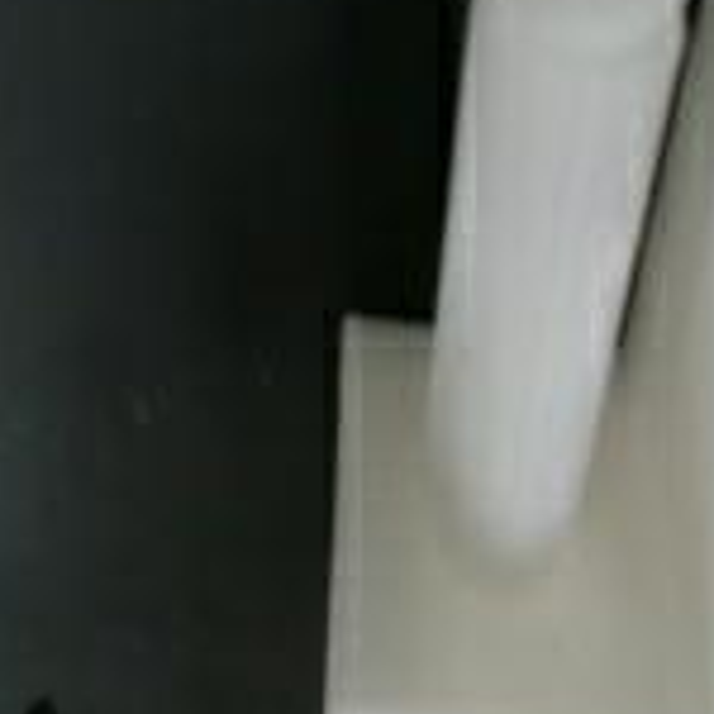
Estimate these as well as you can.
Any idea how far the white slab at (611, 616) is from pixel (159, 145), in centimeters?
5.1 centimeters

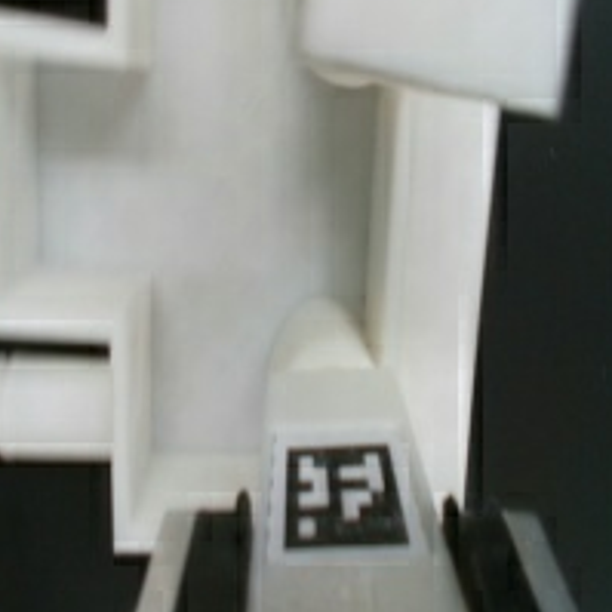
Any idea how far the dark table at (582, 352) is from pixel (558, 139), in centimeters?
4.1 centimeters

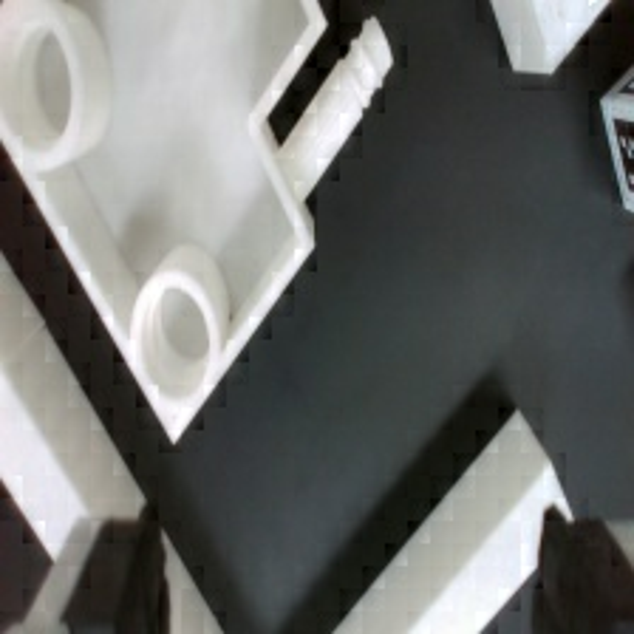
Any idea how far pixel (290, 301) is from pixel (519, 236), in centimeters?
10.1 centimeters

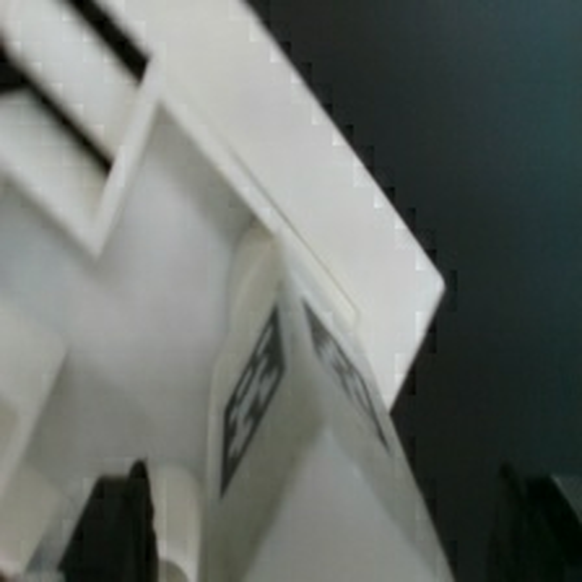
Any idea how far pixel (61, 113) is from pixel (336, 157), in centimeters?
8.6 centimeters

